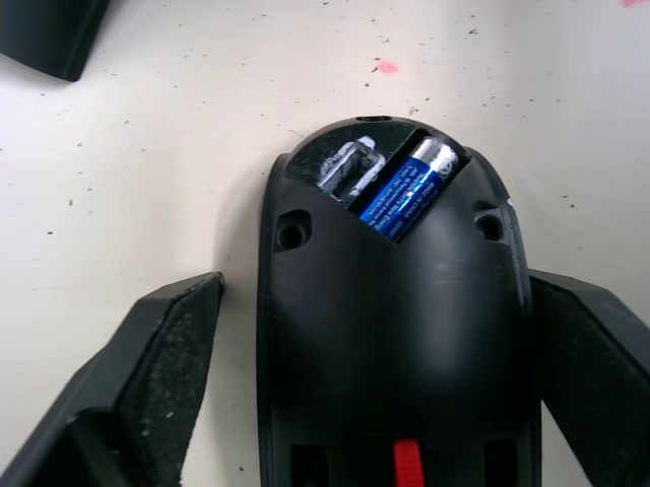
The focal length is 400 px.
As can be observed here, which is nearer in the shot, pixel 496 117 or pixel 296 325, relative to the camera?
pixel 296 325

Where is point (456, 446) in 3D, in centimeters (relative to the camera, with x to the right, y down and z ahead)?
(2.5, 3.8, 7.5)

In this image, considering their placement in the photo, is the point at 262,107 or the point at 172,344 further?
the point at 262,107

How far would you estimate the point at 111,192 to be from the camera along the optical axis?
0.115 m

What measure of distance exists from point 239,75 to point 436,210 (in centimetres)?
7.9

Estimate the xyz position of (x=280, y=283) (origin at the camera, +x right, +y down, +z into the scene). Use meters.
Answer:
(-0.009, 0.008, 0.083)

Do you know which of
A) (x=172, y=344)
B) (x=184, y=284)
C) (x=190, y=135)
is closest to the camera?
(x=172, y=344)

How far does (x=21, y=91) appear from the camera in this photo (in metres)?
0.125

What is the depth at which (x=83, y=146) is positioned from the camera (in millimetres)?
119

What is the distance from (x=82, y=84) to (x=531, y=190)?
5.57 inches

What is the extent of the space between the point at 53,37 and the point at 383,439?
0.142m

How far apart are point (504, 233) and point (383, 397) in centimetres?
4.2

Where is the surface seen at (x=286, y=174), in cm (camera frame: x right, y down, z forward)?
(-0.9, -1.6, 9.1)

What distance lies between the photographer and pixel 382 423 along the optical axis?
0.075 m

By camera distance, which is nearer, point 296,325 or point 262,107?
point 296,325

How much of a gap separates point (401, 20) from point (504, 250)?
88 millimetres

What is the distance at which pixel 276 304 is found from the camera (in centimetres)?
8.2

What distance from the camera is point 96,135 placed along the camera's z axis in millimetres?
120

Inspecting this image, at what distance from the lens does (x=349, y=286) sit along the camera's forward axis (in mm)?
80

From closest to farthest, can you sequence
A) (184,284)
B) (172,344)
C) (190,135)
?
(172,344) → (184,284) → (190,135)

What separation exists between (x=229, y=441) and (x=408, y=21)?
0.135 m

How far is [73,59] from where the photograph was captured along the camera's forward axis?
12.0cm

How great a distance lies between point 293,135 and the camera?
0.118 metres
